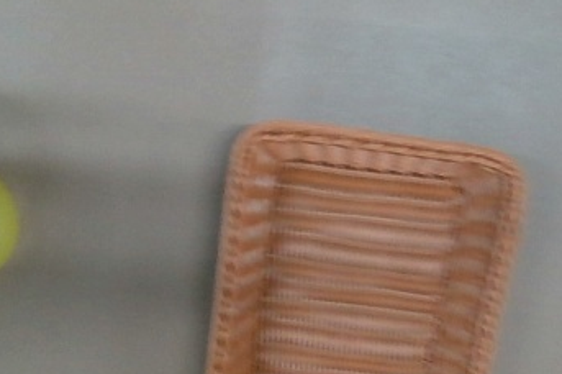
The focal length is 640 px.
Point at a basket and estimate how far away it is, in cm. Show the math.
Location: (367, 243)
Edges: (215, 302), (493, 336)
Apparent size = √((493 − 215)² + (336 − 302)²) = 280 px
Actual size ≈ 24.4 cm
Distance from the camera = focal length × actual size ÷ apparent size = 640 × 24.4 ÷ 280 = 55.8 cm
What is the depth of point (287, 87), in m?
0.564
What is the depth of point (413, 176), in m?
0.578
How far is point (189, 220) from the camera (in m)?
0.587
